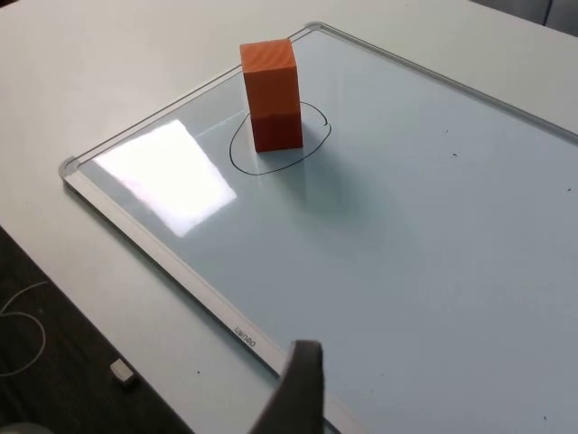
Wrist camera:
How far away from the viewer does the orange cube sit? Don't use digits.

twenty inches

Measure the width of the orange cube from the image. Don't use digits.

two inches

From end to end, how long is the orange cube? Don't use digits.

four inches

